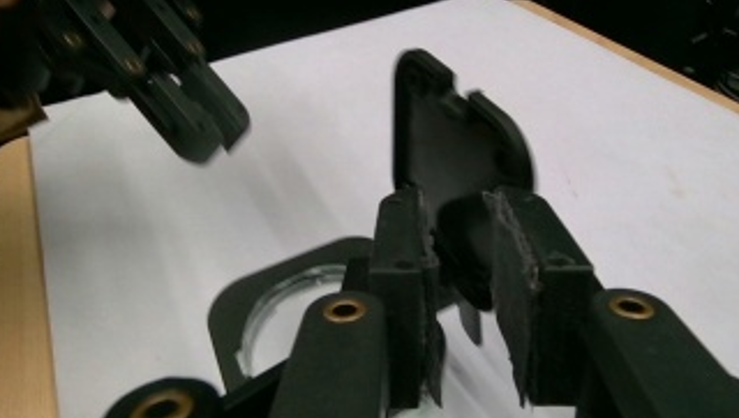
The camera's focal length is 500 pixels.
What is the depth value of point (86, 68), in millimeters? around 220 millimeters
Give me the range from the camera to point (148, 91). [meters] around 0.221 meters
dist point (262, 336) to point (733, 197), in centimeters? around 31.8 centimeters
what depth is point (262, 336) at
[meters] around 0.193 meters
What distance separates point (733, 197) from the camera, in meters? around 0.318 meters
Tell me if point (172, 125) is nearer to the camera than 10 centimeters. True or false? false
